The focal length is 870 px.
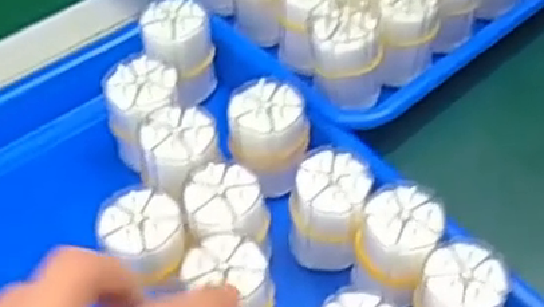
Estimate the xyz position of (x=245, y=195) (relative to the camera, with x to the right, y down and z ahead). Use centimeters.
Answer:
(-1.2, 2.0, 42.0)

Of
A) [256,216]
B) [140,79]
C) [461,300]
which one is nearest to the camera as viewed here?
[461,300]

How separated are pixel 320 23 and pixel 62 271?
0.740 ft

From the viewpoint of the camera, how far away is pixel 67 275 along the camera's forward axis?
0.313 metres

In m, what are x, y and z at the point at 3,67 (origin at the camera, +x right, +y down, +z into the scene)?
(-0.183, -0.059, 0.607)

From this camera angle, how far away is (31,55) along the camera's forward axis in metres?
0.614

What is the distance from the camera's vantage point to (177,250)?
407 mm

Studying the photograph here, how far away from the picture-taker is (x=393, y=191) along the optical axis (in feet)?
1.361

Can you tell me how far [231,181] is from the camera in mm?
425

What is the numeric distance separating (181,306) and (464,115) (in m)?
0.325

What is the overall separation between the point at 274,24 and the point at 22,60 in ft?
0.625

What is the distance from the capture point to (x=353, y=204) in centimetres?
41.4

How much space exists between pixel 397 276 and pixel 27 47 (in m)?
0.333

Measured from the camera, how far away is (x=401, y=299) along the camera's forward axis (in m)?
0.414

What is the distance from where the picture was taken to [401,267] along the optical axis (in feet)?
1.320

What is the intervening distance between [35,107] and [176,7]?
0.105 meters

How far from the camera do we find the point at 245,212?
0.414 m

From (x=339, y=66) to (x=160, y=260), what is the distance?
0.500 ft

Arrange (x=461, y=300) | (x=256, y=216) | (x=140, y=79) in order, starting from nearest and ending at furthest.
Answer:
1. (x=461, y=300)
2. (x=256, y=216)
3. (x=140, y=79)

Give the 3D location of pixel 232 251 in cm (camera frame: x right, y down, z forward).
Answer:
(-1.8, 4.4, 39.7)

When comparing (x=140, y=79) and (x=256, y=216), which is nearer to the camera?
(x=256, y=216)

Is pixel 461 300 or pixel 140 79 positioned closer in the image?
pixel 461 300
